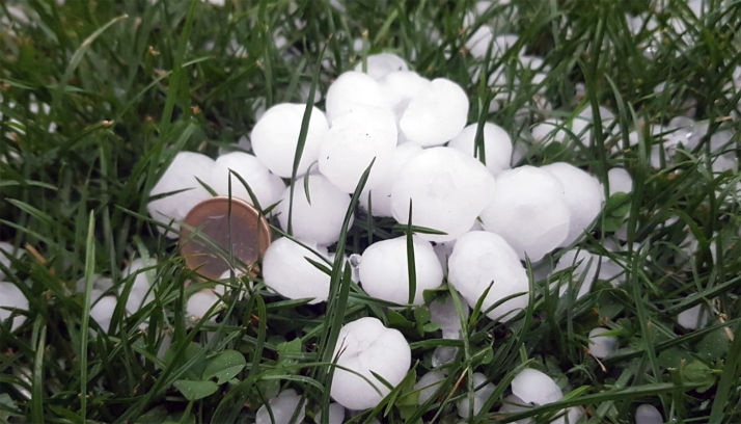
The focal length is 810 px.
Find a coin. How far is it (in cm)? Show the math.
Position in the image: (223, 237)
Edges: (181, 246), (269, 227)
Apparent span = √((269 − 181)² + (246 − 227)²) = 90 px
Actual span ≈ 2.3 cm
Distance from the camera = focal length × actual span / apparent span = 810 × 2.3 / 90 = 20.7 cm
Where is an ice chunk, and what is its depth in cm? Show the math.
Position in the image: (442, 191)
Edges: (391, 202), (493, 181)
Apparent span = √((493 − 391)² + (202 − 181)²) = 104 px
Actual span ≈ 2.5 cm
Distance from the camera = focal length × actual span / apparent span = 810 × 2.5 / 104 = 19.5 cm
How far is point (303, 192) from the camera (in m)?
0.211
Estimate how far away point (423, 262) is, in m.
0.195
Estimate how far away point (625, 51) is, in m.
0.255
